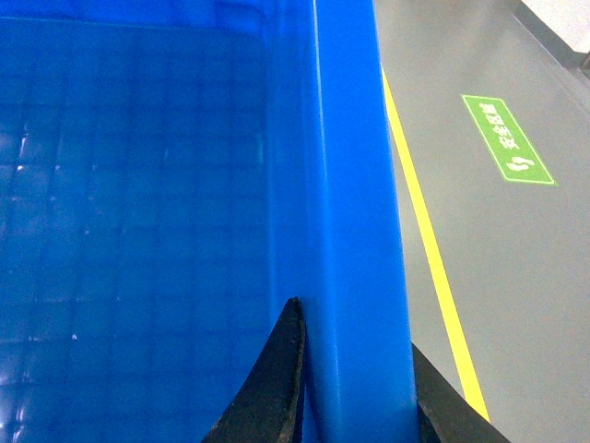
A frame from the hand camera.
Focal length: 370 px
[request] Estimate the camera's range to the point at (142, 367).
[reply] roughly 20.1 centimetres
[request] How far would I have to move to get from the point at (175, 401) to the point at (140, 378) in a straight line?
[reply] roughly 2.3 centimetres
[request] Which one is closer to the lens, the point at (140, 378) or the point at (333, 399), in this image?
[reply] the point at (333, 399)
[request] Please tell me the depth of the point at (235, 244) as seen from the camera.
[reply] roughly 22.6 centimetres
